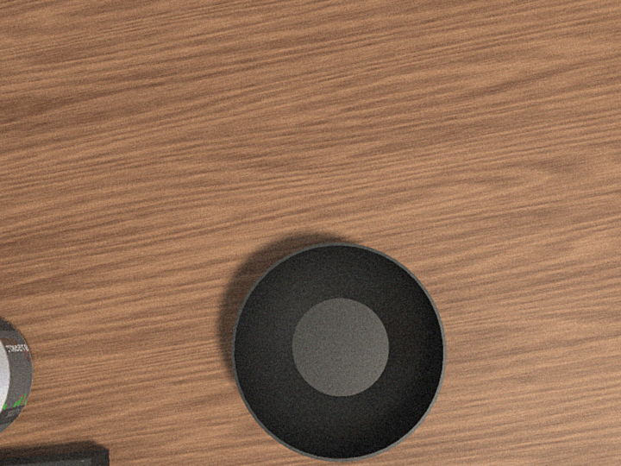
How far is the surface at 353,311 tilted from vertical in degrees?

90

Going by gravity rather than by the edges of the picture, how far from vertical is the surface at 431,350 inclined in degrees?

29

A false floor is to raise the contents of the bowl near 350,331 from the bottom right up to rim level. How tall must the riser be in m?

0.04

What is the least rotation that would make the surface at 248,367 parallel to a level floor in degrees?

61

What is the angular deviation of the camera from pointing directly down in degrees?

10

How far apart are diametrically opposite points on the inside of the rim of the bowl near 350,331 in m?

0.12

